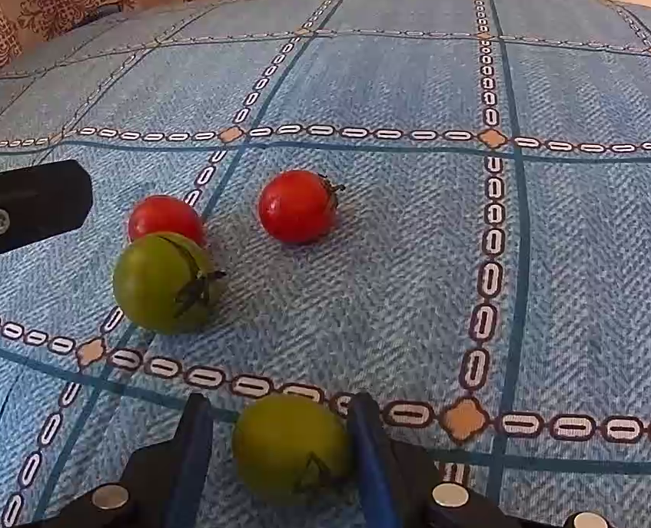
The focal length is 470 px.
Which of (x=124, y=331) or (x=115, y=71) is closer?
(x=124, y=331)

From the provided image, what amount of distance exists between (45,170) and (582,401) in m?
0.15

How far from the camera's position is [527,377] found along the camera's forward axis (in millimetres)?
125

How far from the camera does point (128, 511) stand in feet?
0.22

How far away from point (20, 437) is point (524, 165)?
8.71 inches

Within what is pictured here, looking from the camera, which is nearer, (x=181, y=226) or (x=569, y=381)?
(x=569, y=381)

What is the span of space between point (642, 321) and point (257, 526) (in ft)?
0.43

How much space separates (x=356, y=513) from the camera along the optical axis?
0.11 metres

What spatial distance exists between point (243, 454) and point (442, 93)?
195 millimetres

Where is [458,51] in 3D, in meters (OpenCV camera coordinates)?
(0.082, -0.128, 0.258)

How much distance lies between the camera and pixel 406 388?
12.9 centimetres

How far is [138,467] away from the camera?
7.9 centimetres

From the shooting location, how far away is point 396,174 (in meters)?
0.19

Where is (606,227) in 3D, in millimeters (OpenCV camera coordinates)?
(104, -15, 153)

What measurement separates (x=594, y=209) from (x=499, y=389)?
0.274ft

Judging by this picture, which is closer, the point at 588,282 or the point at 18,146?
the point at 588,282

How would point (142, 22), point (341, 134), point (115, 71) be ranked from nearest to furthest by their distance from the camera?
point (341, 134), point (115, 71), point (142, 22)

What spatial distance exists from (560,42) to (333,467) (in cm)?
29.6

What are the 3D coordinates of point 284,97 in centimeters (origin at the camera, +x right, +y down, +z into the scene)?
(-2.0, -8.9, 24.2)

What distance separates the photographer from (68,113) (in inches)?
10.95

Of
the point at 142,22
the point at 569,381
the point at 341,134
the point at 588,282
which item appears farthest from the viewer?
the point at 142,22

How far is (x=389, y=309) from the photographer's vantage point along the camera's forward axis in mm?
147

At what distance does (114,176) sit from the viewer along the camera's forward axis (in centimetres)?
22.2
